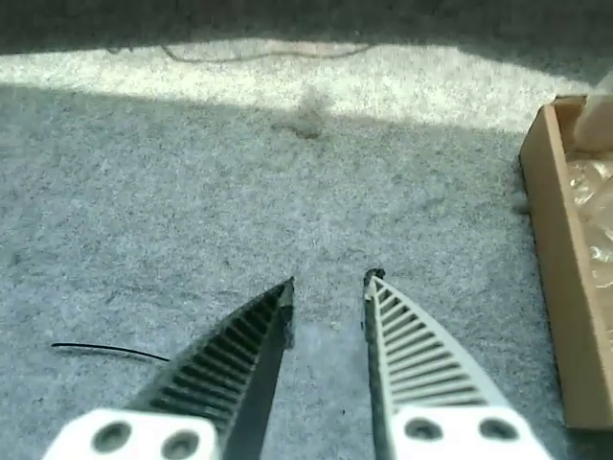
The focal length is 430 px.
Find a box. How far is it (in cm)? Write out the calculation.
Location: (557, 260)
Opposite edges: (566, 95), (566, 423)
Size in the image = 423 − 95 = 328 px
Actual size ≈ 16.0 cm
Depth = focal length × actual size / size in the image = 430 × 16.0 / 328 = 21.0 cm
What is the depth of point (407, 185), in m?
0.255
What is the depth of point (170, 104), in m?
0.299
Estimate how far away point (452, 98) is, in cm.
27.8
